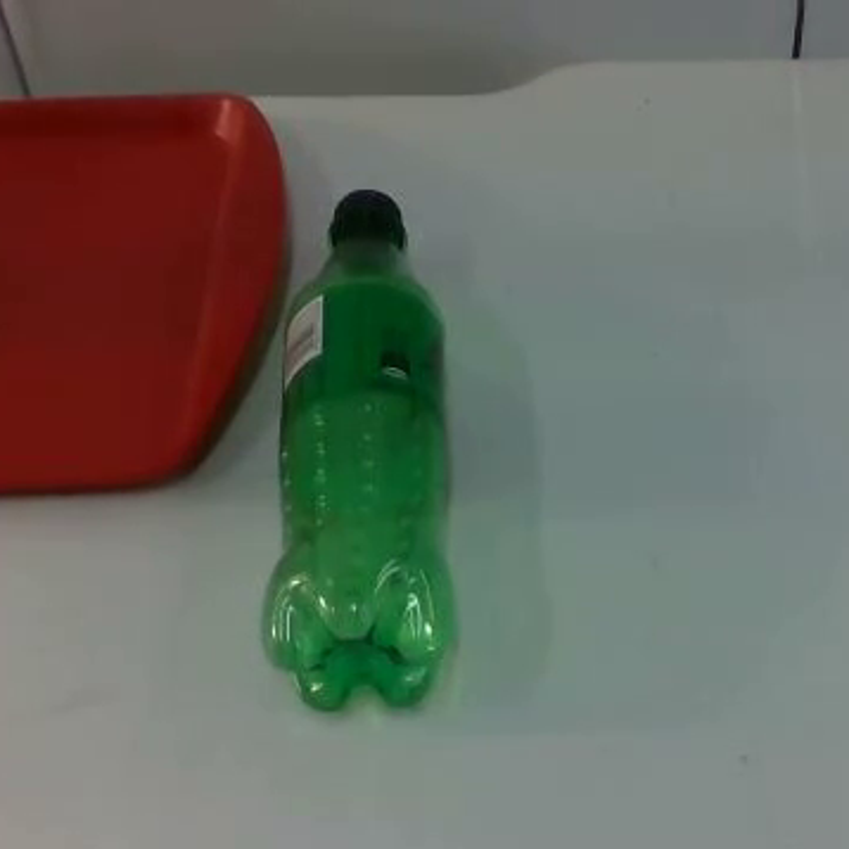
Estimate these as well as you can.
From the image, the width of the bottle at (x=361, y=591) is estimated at 5.7 centimeters.
